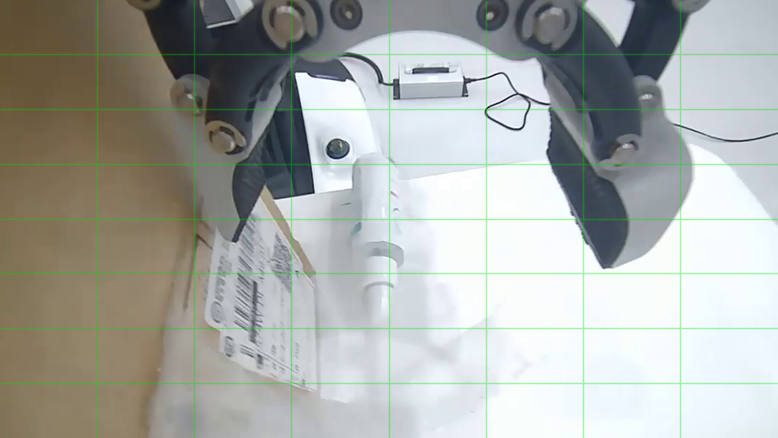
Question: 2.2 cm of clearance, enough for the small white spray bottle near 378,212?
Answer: Nope

